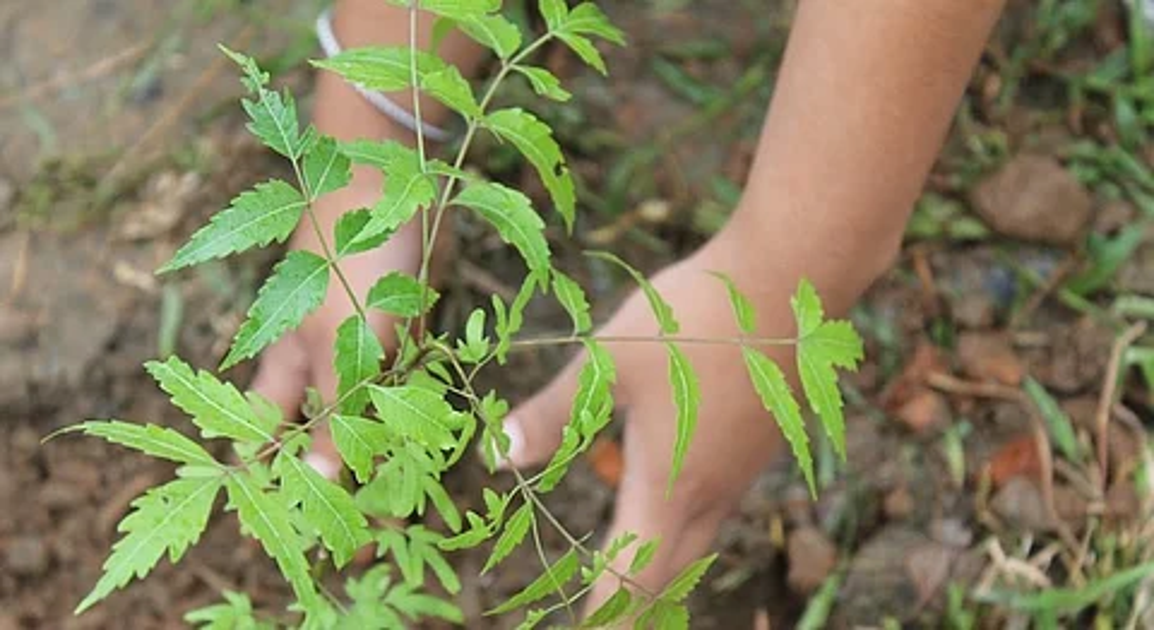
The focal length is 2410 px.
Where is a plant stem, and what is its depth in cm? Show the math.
Position in the image: (655, 340)
Edges: (510, 342), (796, 340)
Size in the image = √((796 - 510)² + (342 - 340)²) = 286 px
True size ≈ 7.3 cm
Depth = focal length × true size / size in the image = 2410 × 7.3 / 286 = 61.5 cm
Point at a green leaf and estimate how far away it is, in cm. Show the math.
Position in the image: (823, 361)
Edges: (809, 282), (842, 458)
Size in the image = √((842 - 809)² + (458 - 282)²) = 179 px
True size ≈ 4.6 cm
Depth = focal length × true size / size in the image = 2410 × 4.6 / 179 = 61.9 cm
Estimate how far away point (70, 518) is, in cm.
89.8
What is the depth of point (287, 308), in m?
0.550
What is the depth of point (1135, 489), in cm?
92.0
